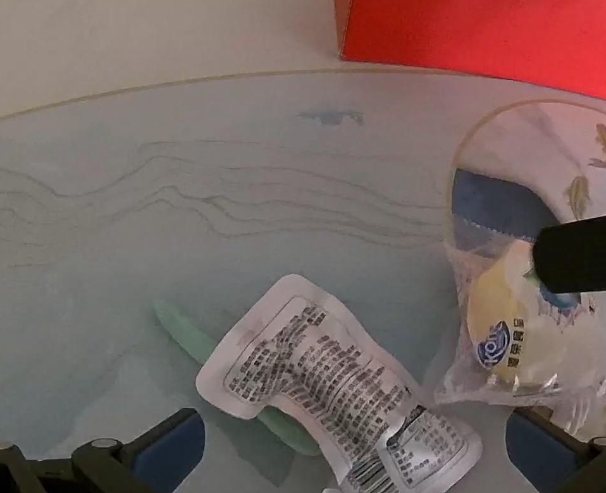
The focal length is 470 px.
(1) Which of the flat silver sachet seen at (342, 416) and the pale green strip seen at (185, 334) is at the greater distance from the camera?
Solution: Looks like the pale green strip.
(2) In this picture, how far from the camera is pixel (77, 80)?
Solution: 29.1 cm or so.
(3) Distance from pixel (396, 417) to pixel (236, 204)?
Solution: Roughly 12.9 cm in a straight line.
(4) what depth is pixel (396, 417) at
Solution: Looks like 17.3 cm.
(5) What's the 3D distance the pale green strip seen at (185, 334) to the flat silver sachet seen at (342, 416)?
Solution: Roughly 7.7 cm.
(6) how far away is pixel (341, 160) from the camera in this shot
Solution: That's 26.1 cm.
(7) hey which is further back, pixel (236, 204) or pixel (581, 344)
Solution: That would be pixel (236, 204).
